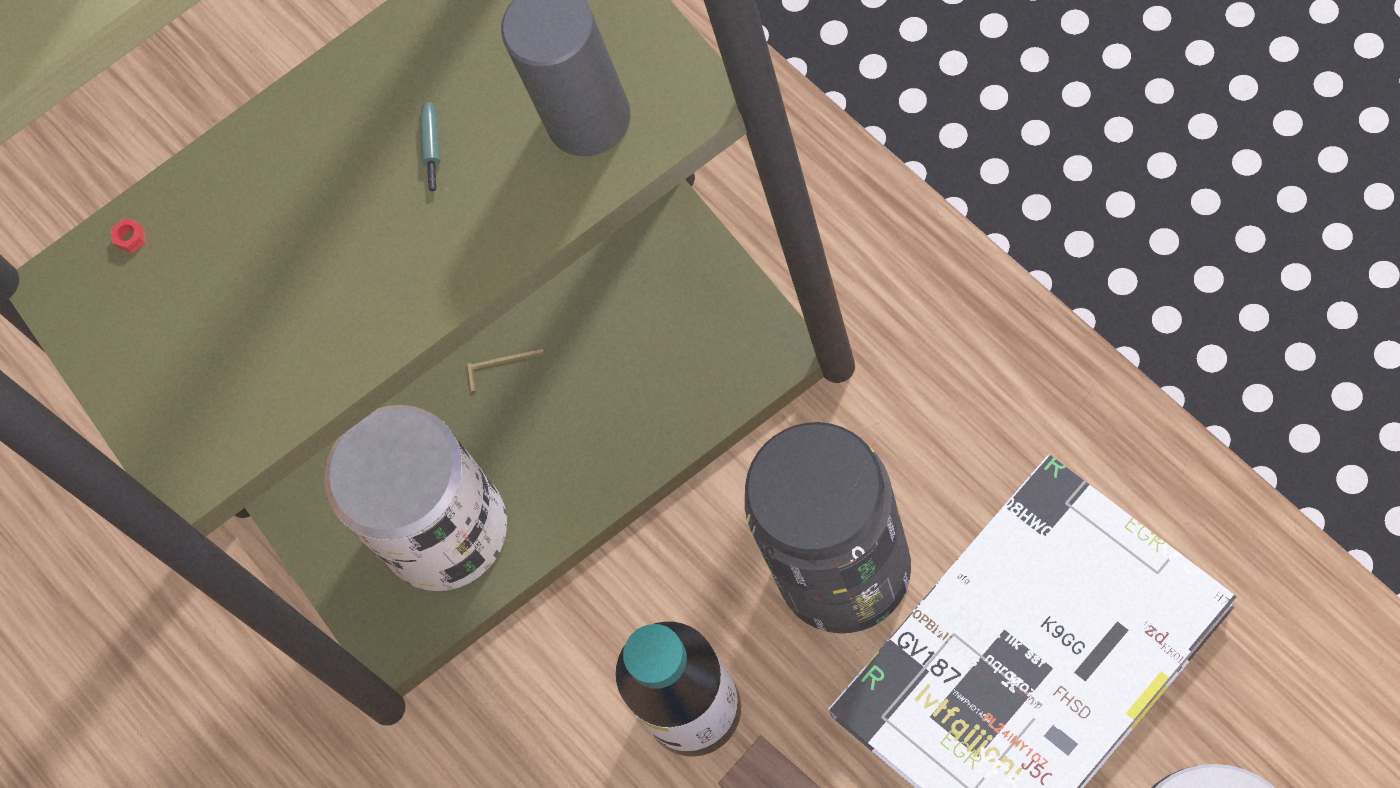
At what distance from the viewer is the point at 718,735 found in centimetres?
125.9

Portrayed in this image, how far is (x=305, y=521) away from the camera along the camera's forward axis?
1.346 meters

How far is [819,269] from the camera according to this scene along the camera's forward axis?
1196mm

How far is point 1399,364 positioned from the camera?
1.930 m

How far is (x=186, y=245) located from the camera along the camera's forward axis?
1.060m

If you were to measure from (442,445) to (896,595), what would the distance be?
25.7cm

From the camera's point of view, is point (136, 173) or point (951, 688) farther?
point (136, 173)

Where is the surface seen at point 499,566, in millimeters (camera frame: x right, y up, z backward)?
(-112, -97, -1317)

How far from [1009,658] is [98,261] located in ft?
1.686

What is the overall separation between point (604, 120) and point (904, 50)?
1.121m

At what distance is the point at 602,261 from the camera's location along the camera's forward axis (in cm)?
137.2

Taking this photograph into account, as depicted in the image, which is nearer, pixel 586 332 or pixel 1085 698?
pixel 1085 698

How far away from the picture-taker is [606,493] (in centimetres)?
132.2

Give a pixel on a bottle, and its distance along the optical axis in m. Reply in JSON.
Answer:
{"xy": [678, 688], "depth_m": 1.186}

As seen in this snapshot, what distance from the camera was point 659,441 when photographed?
1.328m

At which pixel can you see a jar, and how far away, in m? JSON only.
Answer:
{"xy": [828, 527], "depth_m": 1.153}

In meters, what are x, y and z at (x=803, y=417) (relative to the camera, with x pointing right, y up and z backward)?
(0.059, -0.013, -1.338)

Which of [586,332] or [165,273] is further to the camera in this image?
[586,332]

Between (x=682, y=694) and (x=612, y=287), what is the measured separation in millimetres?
280
